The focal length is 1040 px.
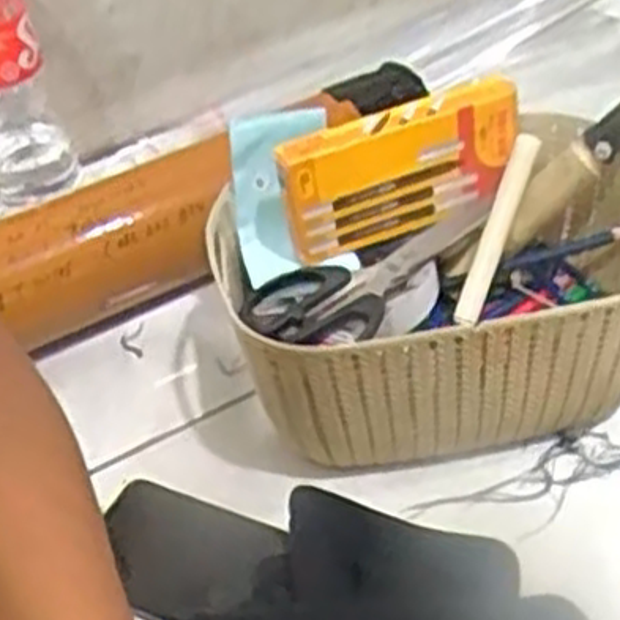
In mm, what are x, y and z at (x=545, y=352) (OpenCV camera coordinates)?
(124, 23, 549)

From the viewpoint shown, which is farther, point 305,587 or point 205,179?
point 205,179

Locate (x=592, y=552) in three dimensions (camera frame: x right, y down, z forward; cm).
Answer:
(15.0, 12.8, 53.8)

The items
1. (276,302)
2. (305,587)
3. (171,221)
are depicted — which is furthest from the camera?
(171,221)

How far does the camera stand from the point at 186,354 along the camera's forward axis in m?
0.70

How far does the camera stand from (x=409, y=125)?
61.9cm

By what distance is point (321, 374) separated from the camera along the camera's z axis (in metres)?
0.53

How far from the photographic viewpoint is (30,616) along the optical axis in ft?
0.89

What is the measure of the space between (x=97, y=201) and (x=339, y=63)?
32.9 centimetres

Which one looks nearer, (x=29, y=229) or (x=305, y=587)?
(x=305, y=587)

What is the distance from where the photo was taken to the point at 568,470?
1.907ft

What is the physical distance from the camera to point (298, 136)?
2.046 ft

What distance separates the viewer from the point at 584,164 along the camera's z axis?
0.62 m

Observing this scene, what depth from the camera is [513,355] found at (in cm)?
54.6

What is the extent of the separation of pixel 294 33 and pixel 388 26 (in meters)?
0.10

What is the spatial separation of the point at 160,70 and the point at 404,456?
0.43 metres

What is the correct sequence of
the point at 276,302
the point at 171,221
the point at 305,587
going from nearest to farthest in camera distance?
the point at 305,587, the point at 276,302, the point at 171,221

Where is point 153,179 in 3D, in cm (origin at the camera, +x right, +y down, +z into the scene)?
(-10.1, -8.3, 70.2)

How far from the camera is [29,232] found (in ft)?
2.25

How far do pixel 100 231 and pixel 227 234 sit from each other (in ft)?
0.32

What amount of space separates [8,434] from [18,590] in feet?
0.19

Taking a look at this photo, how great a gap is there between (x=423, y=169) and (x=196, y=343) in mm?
190
